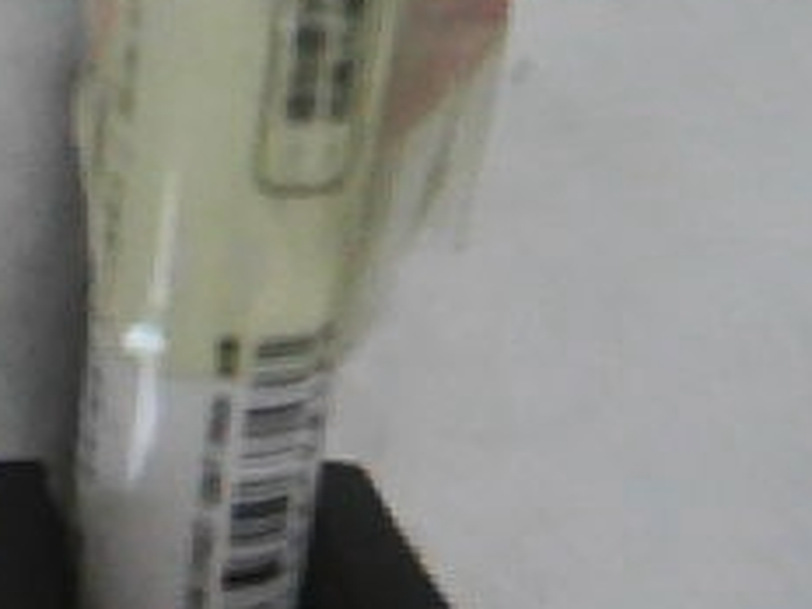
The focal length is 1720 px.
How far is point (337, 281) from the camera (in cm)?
9.5
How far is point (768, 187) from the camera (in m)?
0.152
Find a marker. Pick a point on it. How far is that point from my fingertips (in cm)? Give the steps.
Where the fingertips would meet: at (171, 591), depth ≈ 11.6 cm
Marker: at (250, 162), depth ≈ 9.0 cm
Ahead = object depth - fingertip depth = 9.0 - 11.6 = -2.6 cm
Right of the fingertips ≈ 0.4 cm
Down from the fingertips ≈ -3.0 cm
Distance = sqrt(ahead^2 + right^2 + down^2) = sqrt((-2.6)^2 + 0.4^2 + (-3.0)^2) = 4.0 cm
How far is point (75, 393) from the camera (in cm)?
12.7
